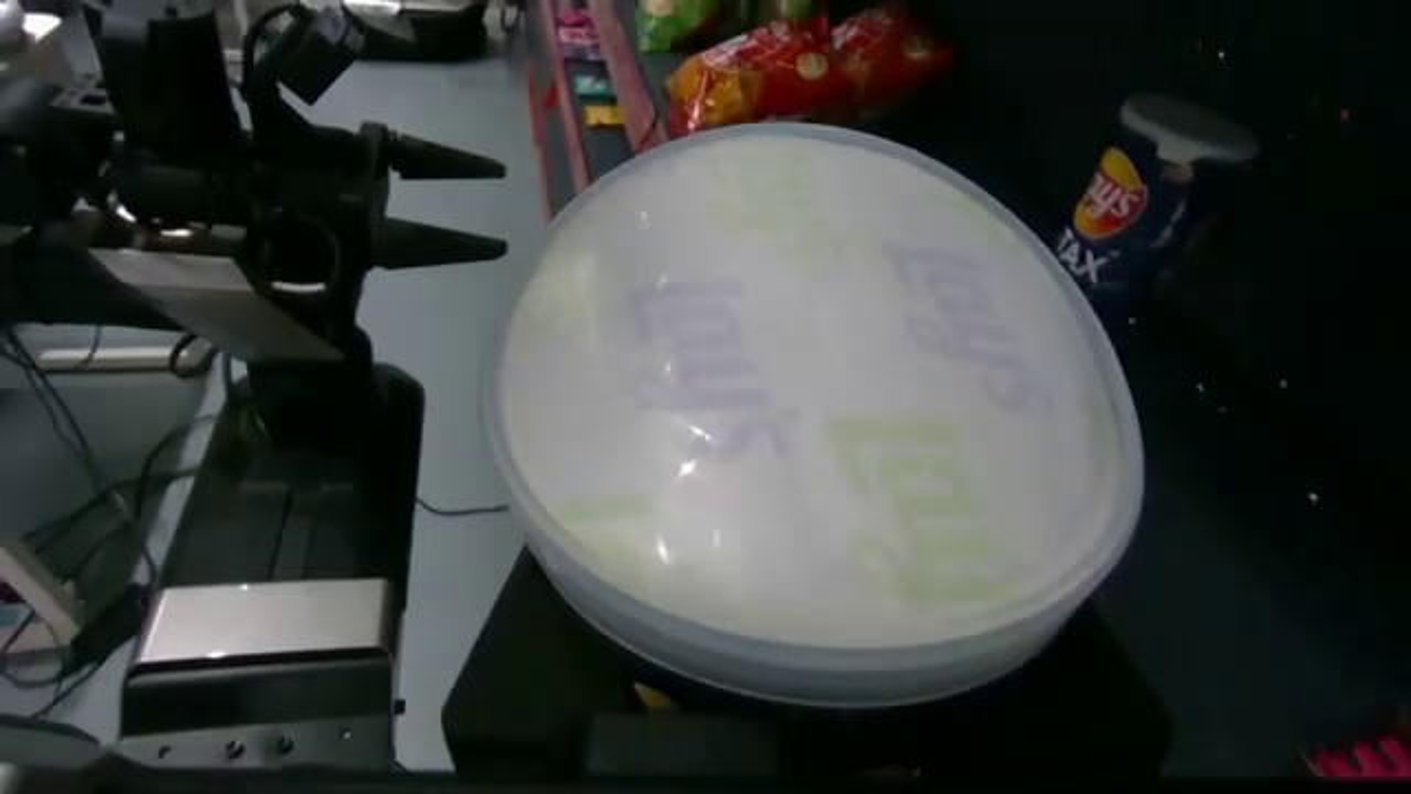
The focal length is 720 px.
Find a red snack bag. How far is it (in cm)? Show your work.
Location: (766, 76)
Endpoints: (669, 86), (833, 63)
Size in the image = sqrt((833 - 669)**2 + (86 - 63)**2) = 166 px
Physical size ~ 16.5 cm
Depth = focal length * physical size / size in the image = 720 * 16.5 / 166 = 71.6 cm
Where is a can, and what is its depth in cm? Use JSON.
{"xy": [1173, 157], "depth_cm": 36.0}
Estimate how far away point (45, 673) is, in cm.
110.3
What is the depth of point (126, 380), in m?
1.539
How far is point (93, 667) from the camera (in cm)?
111.2
